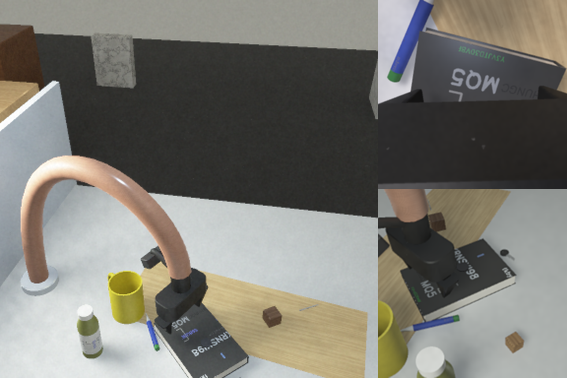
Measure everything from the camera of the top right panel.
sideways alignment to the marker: left: 5 cm
